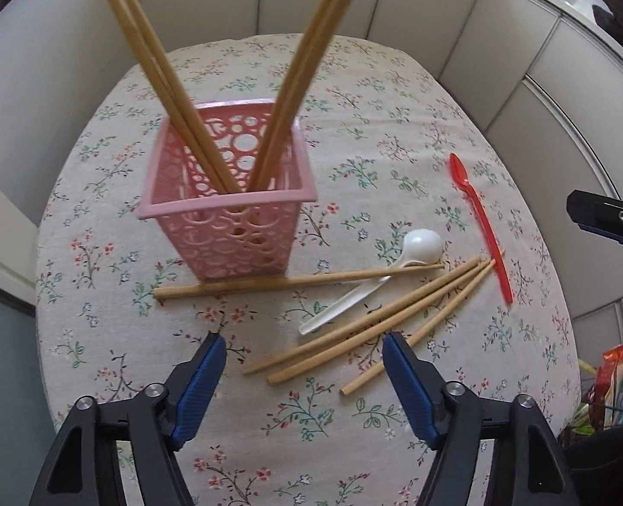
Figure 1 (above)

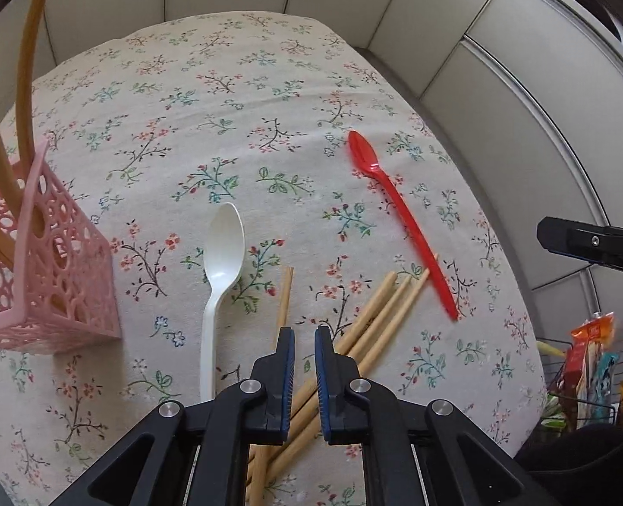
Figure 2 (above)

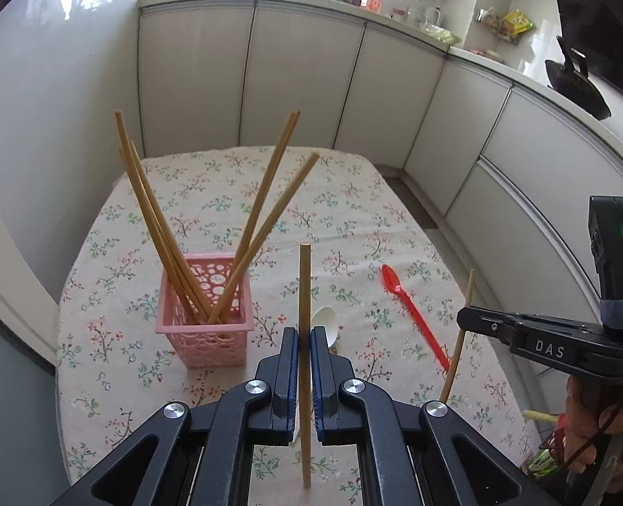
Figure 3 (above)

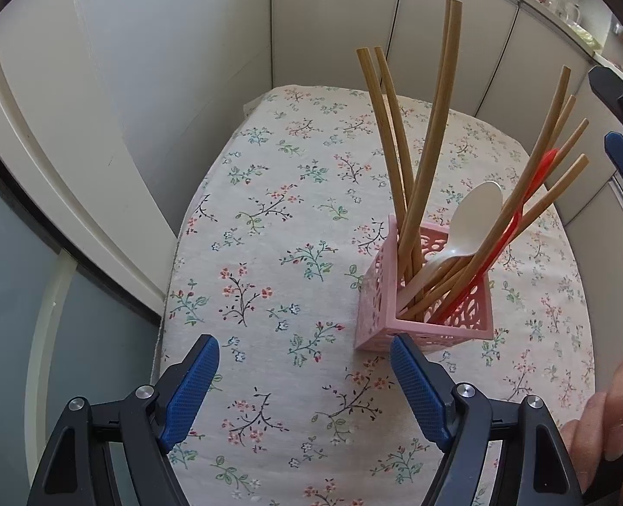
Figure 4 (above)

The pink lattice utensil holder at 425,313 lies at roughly 19.5 cm from the camera.
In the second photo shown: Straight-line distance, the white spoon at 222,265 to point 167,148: 12.4 cm.
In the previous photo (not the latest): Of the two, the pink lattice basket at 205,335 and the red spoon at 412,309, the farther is the red spoon.
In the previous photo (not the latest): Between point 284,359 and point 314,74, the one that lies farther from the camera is point 314,74.
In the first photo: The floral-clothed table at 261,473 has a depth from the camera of 13.6 cm.
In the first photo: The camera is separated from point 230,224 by 12.6 cm.
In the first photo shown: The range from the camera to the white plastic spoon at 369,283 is 20.9 cm.
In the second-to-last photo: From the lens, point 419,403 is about 27.0 cm away.
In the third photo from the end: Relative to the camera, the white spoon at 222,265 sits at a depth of 16.4 cm.
